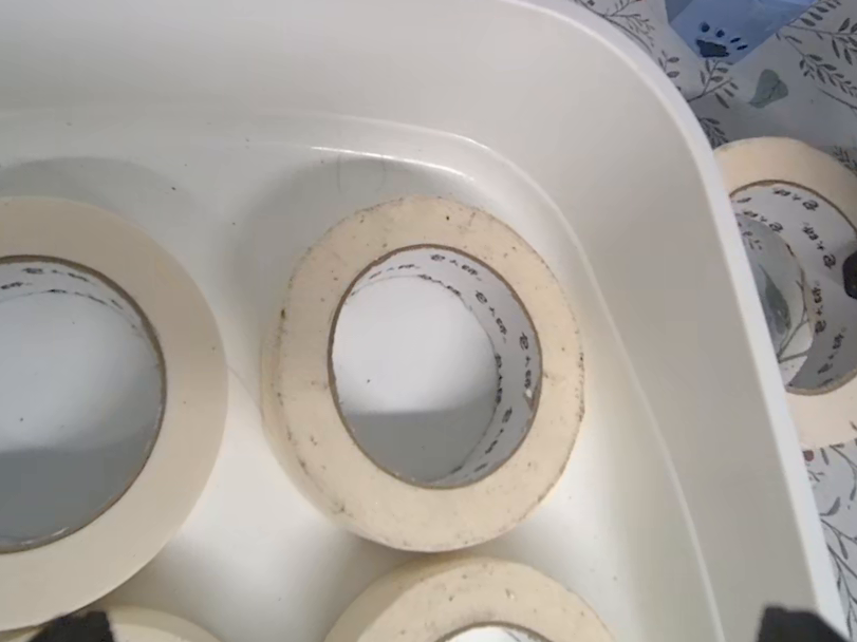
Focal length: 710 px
**How wide is the roll near x=430, y=240, so I know how far to open the claw (inches)? Number only.**
5

**Tell me the distance from the camera to the roll near x=430, y=240. Answer in inches. Number only.**
10

